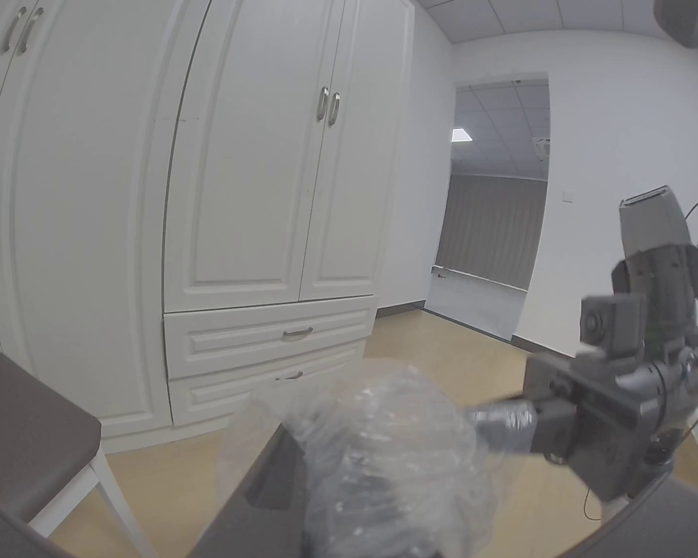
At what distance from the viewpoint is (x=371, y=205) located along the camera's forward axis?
0.91m

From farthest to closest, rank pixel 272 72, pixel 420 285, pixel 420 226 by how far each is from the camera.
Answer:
pixel 420 285 > pixel 420 226 > pixel 272 72

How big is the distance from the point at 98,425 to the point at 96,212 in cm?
40.1

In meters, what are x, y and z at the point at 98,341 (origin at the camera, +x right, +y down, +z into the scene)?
(-0.548, 0.142, 0.389)

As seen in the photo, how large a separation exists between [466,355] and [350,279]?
4.065 feet

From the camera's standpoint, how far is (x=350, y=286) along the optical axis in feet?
3.09

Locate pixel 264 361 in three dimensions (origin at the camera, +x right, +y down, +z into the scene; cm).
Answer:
(-25.4, 25.4, 73.0)

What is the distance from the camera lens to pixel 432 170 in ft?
7.31

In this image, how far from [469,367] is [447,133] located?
215.0 cm

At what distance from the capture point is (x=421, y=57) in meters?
1.77

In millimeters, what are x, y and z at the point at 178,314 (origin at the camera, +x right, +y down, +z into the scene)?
(-400, 85, 514)

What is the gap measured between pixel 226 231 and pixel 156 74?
15.51 inches

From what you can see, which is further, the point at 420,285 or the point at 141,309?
the point at 420,285

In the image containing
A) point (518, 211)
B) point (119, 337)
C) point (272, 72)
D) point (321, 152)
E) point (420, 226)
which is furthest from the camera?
point (518, 211)

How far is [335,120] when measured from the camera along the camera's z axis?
27.60 inches

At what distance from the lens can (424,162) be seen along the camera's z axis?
2115 mm

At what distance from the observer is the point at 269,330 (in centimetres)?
71.3

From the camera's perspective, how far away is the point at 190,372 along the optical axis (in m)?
0.56

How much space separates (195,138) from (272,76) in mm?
267

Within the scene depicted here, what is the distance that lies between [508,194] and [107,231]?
710.7 cm

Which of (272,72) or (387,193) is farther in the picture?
(387,193)

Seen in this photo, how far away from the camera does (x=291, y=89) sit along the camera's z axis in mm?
572
